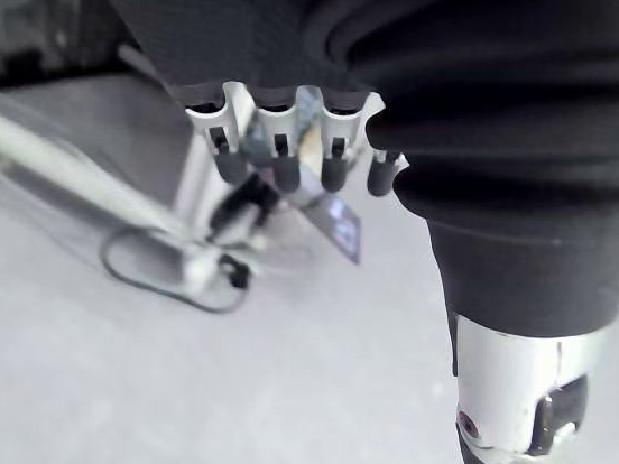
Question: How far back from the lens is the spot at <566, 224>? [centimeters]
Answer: about 6.1 centimetres

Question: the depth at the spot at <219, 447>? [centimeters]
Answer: about 48.0 centimetres

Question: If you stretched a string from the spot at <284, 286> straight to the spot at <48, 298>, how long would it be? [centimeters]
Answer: about 43.6 centimetres

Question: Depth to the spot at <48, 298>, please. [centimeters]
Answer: about 54.5 centimetres

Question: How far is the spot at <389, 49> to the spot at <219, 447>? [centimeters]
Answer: about 56.1 centimetres

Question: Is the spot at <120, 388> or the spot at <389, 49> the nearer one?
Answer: the spot at <389, 49>

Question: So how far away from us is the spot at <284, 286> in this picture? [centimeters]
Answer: about 80.1 centimetres

